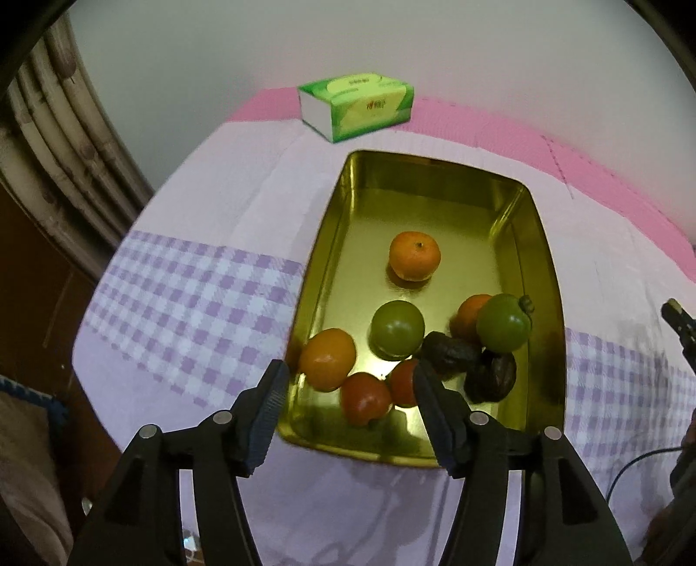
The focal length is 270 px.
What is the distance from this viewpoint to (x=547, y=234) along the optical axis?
0.757ft

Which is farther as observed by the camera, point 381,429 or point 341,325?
point 341,325

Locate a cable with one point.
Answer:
(627,466)

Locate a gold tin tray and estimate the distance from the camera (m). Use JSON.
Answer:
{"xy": [540, 243], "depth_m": 0.175}

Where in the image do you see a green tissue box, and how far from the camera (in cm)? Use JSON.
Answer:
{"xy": [357, 106], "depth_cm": 26.7}

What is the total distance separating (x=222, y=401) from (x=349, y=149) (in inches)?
11.79

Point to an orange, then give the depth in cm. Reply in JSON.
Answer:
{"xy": [413, 256], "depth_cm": 18.6}

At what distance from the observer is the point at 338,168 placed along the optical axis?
276 millimetres

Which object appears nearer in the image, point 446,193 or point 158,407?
point 158,407

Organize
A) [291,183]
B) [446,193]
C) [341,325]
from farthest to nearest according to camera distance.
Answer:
[291,183], [446,193], [341,325]

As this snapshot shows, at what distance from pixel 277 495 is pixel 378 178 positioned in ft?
0.917

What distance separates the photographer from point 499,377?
144 mm

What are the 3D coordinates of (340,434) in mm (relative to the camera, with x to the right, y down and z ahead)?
(-5, 93, 160)

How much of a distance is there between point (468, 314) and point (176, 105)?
79.1cm

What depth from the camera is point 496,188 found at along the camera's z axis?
0.699 ft

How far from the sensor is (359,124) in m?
0.293

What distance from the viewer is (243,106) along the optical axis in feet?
1.270

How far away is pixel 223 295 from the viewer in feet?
0.684

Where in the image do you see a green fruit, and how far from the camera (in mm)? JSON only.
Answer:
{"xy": [397, 329], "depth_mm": 162}

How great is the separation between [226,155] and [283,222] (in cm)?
17.6

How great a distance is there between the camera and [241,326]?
0.642ft

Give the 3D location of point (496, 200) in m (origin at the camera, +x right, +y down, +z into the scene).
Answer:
(0.148, -0.093, 0.225)
